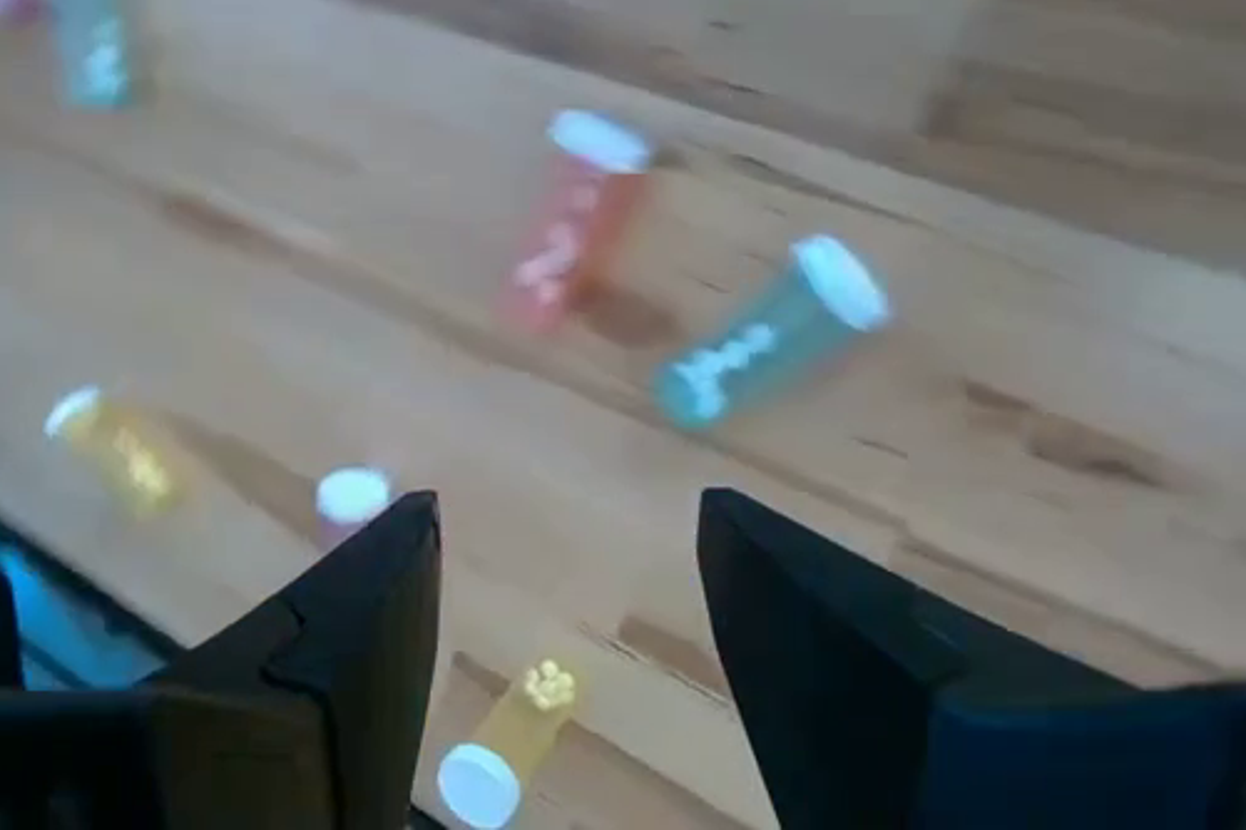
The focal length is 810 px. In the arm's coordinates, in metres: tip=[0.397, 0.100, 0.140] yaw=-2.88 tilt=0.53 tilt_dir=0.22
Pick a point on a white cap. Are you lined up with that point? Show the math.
White cap: at (834, 269)
Going straight down, the gripper lands at: (795, 312)
Gap right in the image ~ 0.008 m
Gap up in the image ~ 0.011 m
Image right, in the arm's axes = (cos(yaw), sin(yaw)) = (cos(-2.88), sin(-2.88)) = (-0.966, -0.259)
Image up, in the arm's axes = (-sin(yaw), cos(yaw)) = (0.259, -0.966)
Move = gap right * image right + gap up * image up = 0.008 * (-0.966, -0.259) + 0.011 * (0.259, -0.966) = (-0.005, -0.013) m
New position = tip + move = (0.397, 0.100) + (-0.005, -0.013) = (0.392, 0.087) m
Distance to move = sqrt((-0.005)**2 + (-0.013)**2) = 0.014 m
Lined up (within 0.02 m)? 0.014 < 0.02, so yes
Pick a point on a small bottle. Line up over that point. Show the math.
Small bottle: at (493, 764)
Going straight down, the gripper lands at: (795, 312)
Gap right in the image ~ -0.063 m
Gap up in the image ~ -0.142 m
Image right, in the arm's axes = (cos(yaw), sin(yaw)) = (cos(-2.88), sin(-2.88)) = (-0.966, -0.259)
Image up, in the arm's axes = (-sin(yaw), cos(yaw)) = (0.259, -0.966)
Move = gap right * image right + gap up * image up = -0.063 * (-0.966, -0.259) + (-0.142) * (0.259, -0.966) = (0.024, 0.153) m
New position = tip + move = (0.397, 0.100) + (0.024, 0.153) = (0.421, 0.253) m
Distance to move = sqrt(0.024**2 + 0.153**2) = 0.155 m
Lined up before moving (within 0.02 m)? 0.155 >= 0.02, so no
